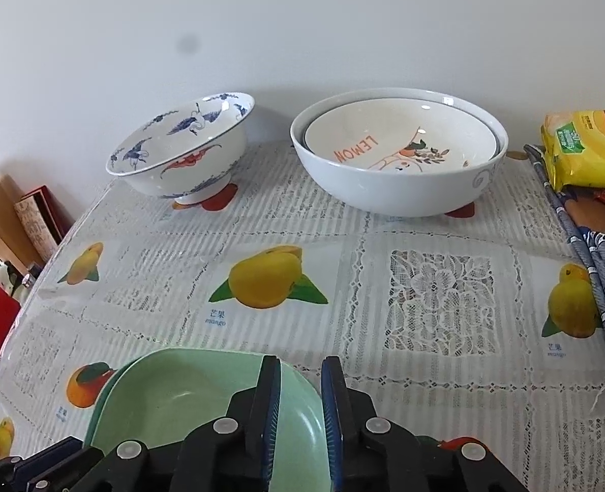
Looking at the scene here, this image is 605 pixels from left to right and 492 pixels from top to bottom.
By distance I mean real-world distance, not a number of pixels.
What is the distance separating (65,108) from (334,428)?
0.643 m

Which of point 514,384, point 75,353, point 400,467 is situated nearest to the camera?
point 400,467

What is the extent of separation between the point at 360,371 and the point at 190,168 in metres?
0.226

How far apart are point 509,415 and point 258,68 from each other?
428 mm

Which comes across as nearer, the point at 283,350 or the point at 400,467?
the point at 400,467

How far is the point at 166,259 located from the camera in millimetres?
283

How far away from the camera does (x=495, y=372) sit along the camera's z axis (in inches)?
6.08

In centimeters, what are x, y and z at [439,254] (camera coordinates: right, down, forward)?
(10.4, 0.4, 22.2)

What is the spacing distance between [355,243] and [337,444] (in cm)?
18.5

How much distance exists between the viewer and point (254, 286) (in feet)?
0.756

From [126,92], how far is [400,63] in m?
0.394

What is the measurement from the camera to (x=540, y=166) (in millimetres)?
280

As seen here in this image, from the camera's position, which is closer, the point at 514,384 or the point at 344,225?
the point at 514,384

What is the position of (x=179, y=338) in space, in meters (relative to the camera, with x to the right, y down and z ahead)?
(-0.093, 0.067, 0.216)

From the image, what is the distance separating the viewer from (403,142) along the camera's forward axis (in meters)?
0.324

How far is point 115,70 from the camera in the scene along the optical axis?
366mm

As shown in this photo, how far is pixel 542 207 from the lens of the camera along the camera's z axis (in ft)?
0.804

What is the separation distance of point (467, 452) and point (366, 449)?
2.7 centimetres

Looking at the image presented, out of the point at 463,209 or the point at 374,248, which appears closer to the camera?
the point at 374,248

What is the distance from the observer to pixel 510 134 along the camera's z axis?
0.328 meters

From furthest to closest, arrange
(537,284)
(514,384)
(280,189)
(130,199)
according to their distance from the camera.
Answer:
(130,199) → (280,189) → (537,284) → (514,384)

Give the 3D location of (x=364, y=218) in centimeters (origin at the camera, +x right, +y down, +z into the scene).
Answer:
(5.4, -2.5, 27.1)

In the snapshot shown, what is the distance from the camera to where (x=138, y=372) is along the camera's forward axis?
151 mm
